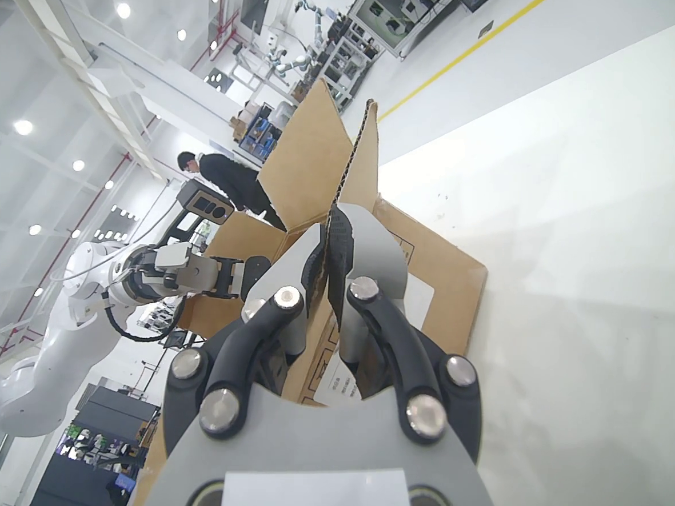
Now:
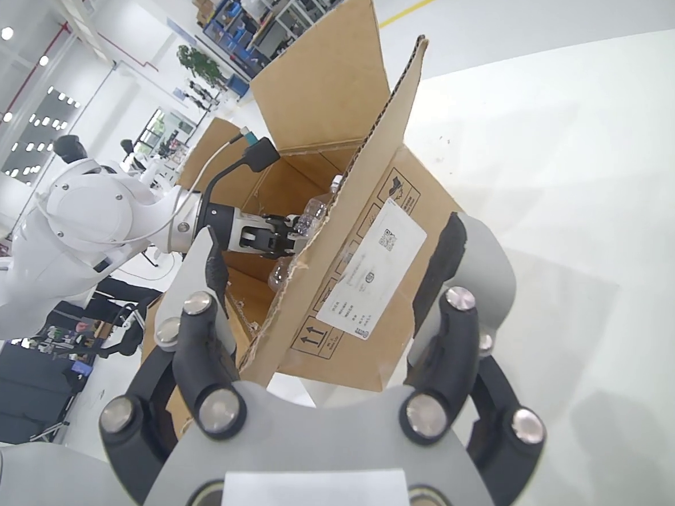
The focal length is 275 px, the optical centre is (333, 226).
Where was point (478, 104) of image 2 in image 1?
[455, 147]
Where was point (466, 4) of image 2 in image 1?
[456, 78]
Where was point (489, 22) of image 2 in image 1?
[480, 87]
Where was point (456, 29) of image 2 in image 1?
[452, 100]
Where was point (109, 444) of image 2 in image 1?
on the gripper
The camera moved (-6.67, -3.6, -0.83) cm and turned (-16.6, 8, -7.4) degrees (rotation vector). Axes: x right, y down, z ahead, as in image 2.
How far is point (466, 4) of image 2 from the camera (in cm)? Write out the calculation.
Match in image 1: (456, 78)
Lens distortion: too large to triangulate
Depth ~ 174.4 cm
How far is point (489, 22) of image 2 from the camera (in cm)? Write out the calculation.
Match in image 1: (480, 87)
Lens distortion: too large to triangulate
Depth ~ 150.1 cm
